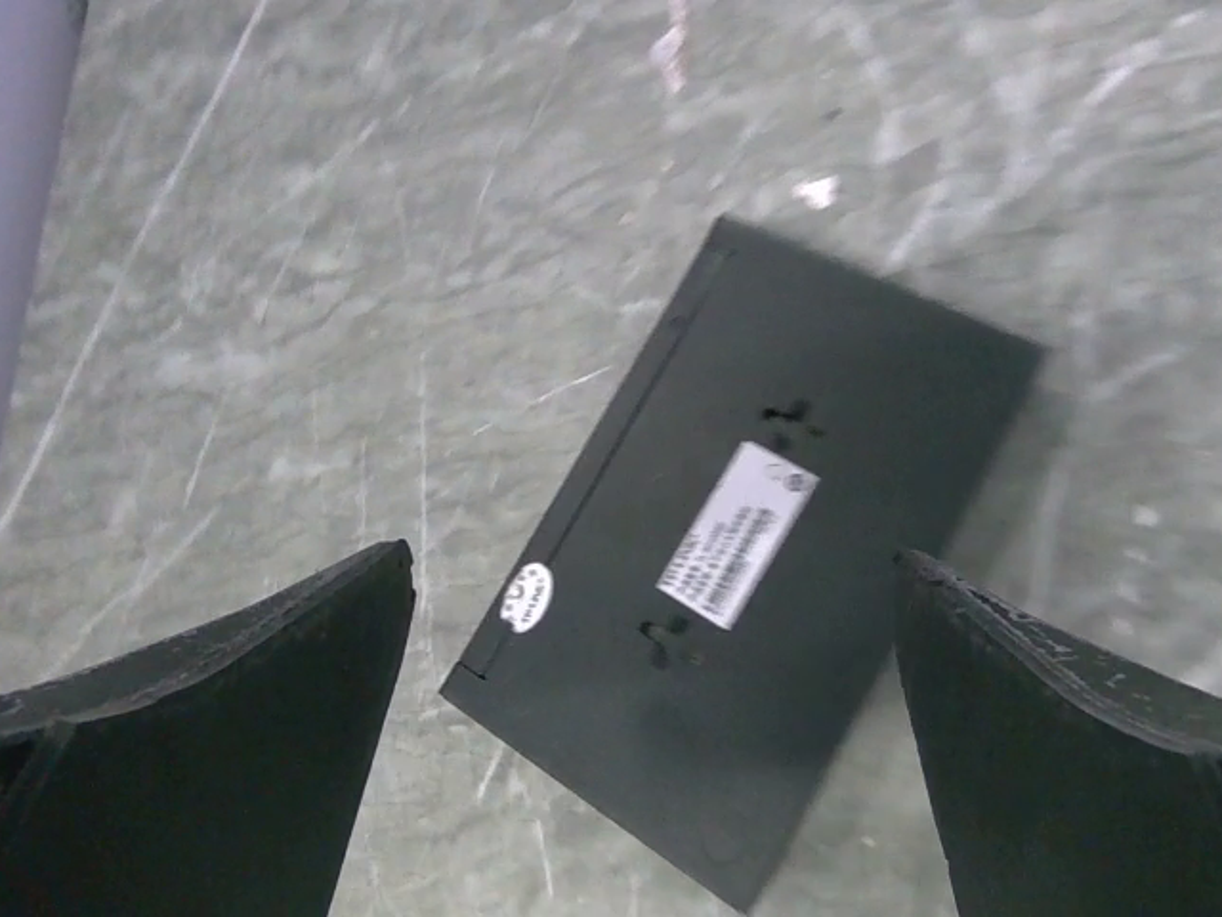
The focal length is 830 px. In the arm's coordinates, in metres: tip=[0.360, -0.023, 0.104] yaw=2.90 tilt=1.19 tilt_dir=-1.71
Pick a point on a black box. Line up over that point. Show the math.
Black box: at (745, 575)
Going straight down, the gripper lands at: (720, 606)
Offset right in the image ≈ 0.006 m
Offset up in the image ≈ 0.008 m
Image right, in the arm's axes = (cos(yaw), sin(yaw)) = (cos(2.90), sin(2.90)) = (-0.971, 0.239)
Image up, in the arm's axes = (-sin(yaw), cos(yaw)) = (-0.239, -0.971)
Move = offset right · image right + offset up · image up = 0.006 · (-0.971, 0.239) + 0.008 · (-0.239, -0.971) = (-0.008, -0.006) m
New position = tip + move = (0.360, -0.023) + (-0.008, -0.006) = (0.352, -0.029) m
Length of the move = √((-0.008)² + (-0.006)²) = 0.010 m
Lined up before the move (within 0.02 m)? 0.010 < 0.02, so yes
